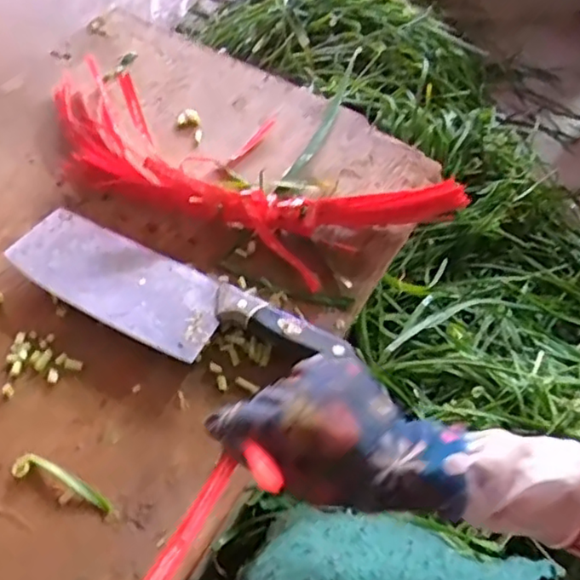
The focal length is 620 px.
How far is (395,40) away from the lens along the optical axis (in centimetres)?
103.5

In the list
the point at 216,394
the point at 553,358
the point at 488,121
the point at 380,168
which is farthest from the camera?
the point at 488,121

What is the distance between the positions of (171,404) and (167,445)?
0.031 m

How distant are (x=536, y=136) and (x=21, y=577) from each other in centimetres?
114.9

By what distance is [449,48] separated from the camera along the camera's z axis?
3.613 feet

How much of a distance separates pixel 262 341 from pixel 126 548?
173 mm

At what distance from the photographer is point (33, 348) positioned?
46.7 centimetres

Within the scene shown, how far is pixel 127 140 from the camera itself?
0.575m

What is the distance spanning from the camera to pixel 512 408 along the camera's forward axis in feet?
2.183

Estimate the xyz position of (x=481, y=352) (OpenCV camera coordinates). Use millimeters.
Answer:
(241, 78, 774)

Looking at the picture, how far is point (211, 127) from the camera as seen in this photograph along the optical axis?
2.021 feet

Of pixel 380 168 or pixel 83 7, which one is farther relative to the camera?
pixel 83 7

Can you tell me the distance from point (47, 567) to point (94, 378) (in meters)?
0.131

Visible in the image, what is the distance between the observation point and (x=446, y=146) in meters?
0.926

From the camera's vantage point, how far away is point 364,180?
60.4 cm

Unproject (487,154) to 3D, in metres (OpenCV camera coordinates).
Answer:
(0.330, -0.226, 1.036)

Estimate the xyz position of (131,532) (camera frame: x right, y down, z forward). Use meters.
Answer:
(-0.104, 0.160, 0.405)

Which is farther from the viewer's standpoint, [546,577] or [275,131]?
[275,131]

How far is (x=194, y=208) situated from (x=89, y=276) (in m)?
0.105

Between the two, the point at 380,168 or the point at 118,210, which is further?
the point at 380,168

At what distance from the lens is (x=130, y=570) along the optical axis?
0.395 metres

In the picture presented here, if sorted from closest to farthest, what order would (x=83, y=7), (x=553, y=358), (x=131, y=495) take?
(x=131, y=495)
(x=553, y=358)
(x=83, y=7)

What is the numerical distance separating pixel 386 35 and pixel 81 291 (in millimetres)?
760
